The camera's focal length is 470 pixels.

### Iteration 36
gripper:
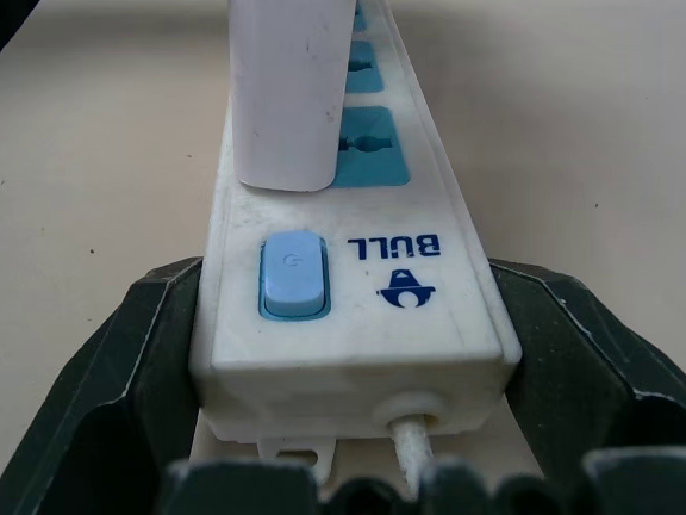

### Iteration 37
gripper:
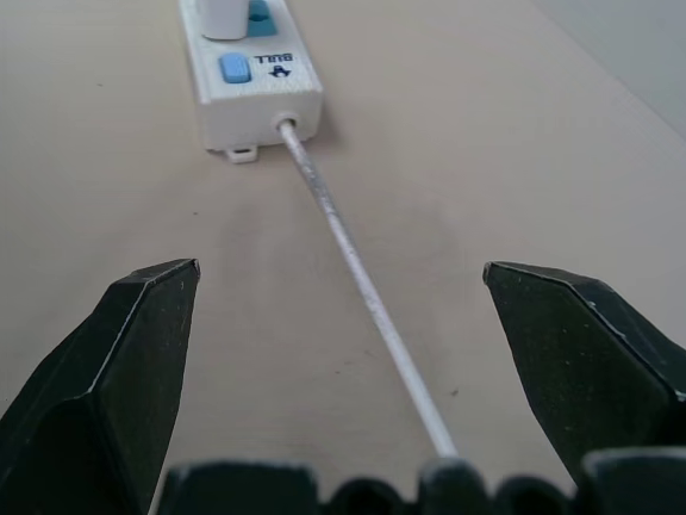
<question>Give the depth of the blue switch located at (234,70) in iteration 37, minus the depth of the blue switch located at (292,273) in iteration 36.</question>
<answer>13.6 centimeters.</answer>
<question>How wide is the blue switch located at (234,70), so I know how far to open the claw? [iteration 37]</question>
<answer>Approximately 1.4 centimeters.</answer>
